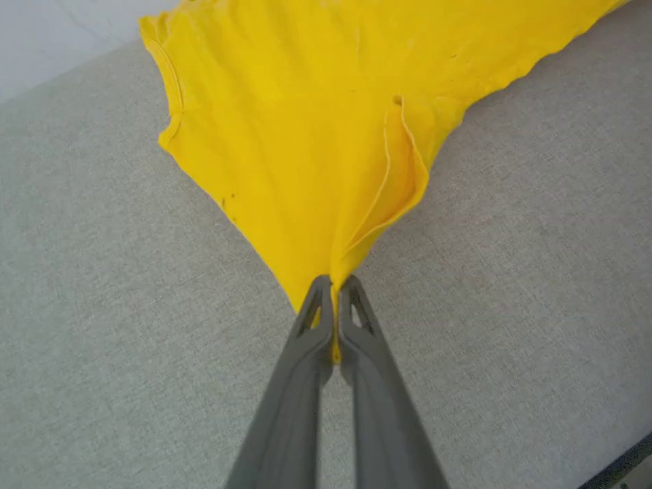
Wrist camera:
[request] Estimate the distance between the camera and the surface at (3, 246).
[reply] About 25.2 centimeters.
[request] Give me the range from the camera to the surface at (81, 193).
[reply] About 25.4 centimeters.
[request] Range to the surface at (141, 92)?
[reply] About 28.9 centimeters.
